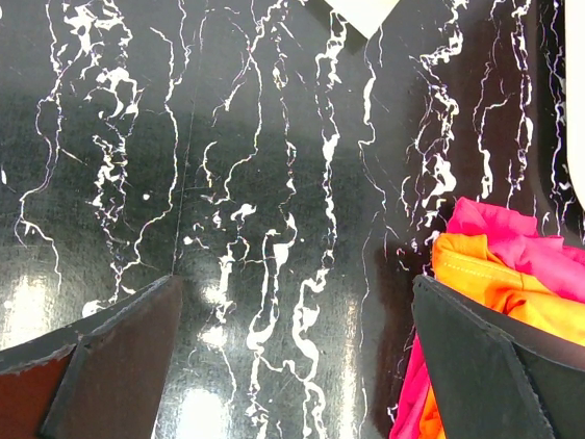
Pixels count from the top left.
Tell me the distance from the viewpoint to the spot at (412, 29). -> 42 cm
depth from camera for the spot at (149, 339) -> 12 cm
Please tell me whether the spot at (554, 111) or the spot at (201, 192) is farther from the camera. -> the spot at (554, 111)
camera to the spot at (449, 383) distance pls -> 11 cm
